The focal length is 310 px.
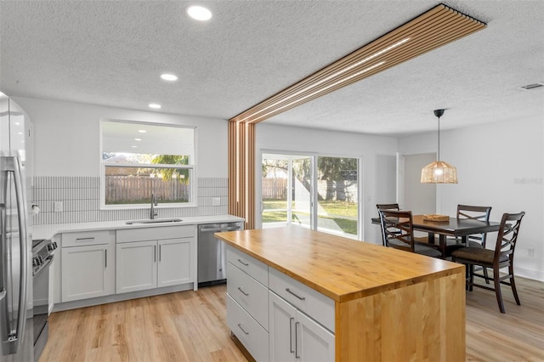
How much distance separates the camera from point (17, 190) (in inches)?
64.2

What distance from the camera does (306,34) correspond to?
2008 millimetres

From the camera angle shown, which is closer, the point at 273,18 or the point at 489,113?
the point at 273,18

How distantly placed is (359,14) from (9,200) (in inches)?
84.2

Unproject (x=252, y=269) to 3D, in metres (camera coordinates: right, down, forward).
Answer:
(-0.14, 0.63, 2.18)

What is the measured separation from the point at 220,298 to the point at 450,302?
2.60 metres

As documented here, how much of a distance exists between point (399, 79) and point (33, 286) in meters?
3.39

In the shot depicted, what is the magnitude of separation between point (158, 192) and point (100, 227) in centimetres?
105

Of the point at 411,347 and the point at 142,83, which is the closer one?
the point at 411,347

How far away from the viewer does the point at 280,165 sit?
5.41m

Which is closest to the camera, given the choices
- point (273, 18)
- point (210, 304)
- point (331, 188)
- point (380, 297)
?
point (380, 297)

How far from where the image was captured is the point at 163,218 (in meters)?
4.20

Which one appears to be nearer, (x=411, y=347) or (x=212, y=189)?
(x=411, y=347)

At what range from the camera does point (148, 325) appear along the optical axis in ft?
9.58

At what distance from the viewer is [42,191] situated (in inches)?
141

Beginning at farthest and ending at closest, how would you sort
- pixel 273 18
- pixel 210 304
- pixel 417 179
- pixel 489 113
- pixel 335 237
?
pixel 417 179, pixel 489 113, pixel 210 304, pixel 335 237, pixel 273 18

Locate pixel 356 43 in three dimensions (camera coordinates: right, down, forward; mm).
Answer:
(587, -953, 2137)

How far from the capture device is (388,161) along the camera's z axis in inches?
253

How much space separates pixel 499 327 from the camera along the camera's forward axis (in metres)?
2.86

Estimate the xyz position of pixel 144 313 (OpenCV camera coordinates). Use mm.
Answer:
(-1319, 1381, 3195)

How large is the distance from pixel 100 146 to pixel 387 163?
17.1 ft

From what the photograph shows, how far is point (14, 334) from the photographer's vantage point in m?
1.63

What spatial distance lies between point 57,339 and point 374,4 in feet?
11.4
